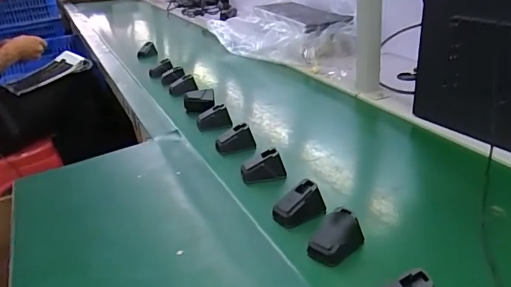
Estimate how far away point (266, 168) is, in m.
0.67
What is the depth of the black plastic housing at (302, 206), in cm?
58.9
